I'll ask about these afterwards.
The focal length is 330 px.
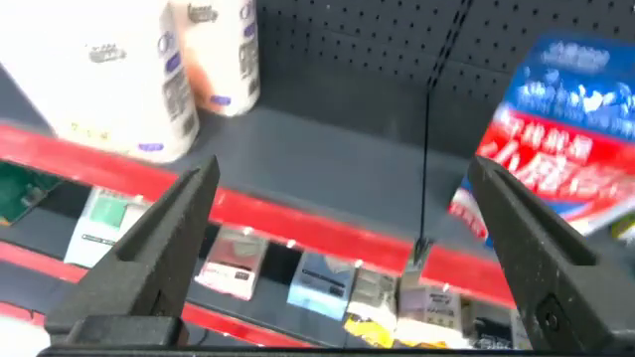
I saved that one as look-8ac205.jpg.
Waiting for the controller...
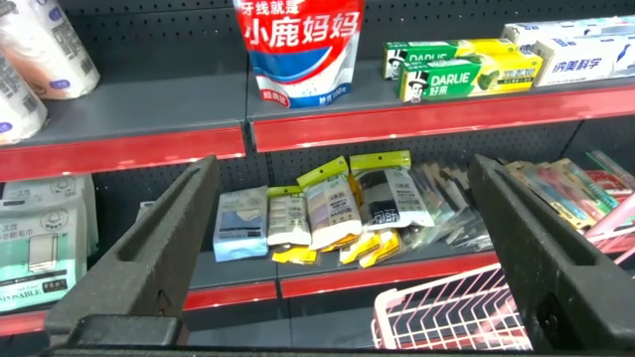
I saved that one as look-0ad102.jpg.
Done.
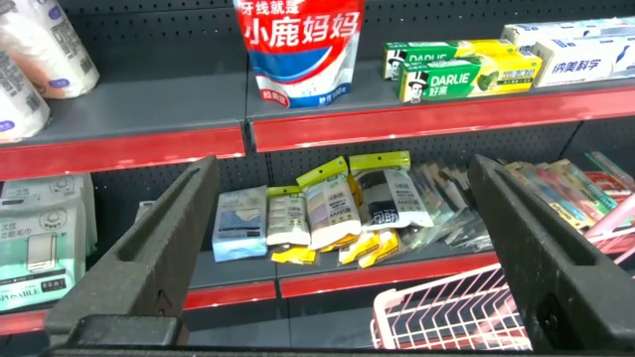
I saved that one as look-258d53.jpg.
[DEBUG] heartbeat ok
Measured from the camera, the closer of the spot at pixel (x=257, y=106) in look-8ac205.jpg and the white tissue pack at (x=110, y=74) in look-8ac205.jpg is the white tissue pack at (x=110, y=74) in look-8ac205.jpg.
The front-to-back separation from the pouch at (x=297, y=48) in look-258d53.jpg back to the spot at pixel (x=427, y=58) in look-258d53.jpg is 0.09 m.
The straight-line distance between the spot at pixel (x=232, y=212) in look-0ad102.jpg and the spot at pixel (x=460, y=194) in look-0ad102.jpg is 0.57 m.
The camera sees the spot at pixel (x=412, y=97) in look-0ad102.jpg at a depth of 0.42 m.
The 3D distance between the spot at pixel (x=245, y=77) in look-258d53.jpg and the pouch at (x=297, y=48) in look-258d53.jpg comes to 0.16 m.
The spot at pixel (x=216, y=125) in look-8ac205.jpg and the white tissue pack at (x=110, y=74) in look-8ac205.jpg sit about 0.14 m from each other.
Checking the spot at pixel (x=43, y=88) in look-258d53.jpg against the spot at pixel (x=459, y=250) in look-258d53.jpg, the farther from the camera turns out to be the spot at pixel (x=459, y=250) in look-258d53.jpg.
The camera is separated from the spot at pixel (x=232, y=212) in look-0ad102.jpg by 0.79 m.
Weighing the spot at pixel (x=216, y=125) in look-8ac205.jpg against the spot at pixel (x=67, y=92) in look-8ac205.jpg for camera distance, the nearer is the spot at pixel (x=67, y=92) in look-8ac205.jpg.
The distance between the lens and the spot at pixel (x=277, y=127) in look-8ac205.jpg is 0.40 m.
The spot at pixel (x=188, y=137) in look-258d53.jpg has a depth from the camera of 0.40 m.
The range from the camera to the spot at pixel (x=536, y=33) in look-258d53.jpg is 0.48 m.
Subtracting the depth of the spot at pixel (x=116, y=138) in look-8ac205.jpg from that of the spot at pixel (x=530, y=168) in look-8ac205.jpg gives -0.06 m.
